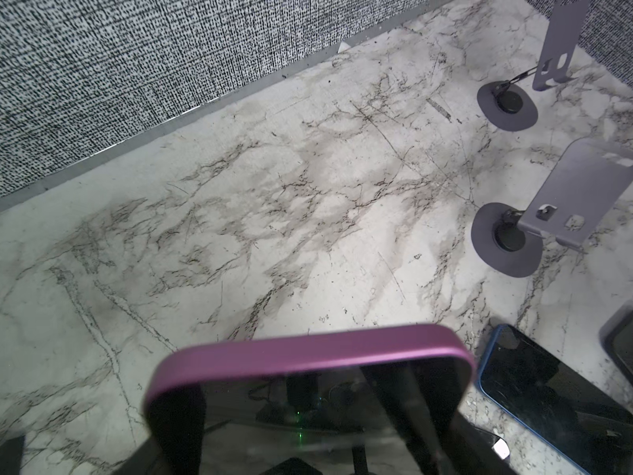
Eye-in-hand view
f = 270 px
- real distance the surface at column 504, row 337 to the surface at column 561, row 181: 142 millimetres
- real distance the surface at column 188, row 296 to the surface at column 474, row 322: 288 millimetres
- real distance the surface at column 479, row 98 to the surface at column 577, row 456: 385 millimetres
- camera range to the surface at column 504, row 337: 263 millimetres
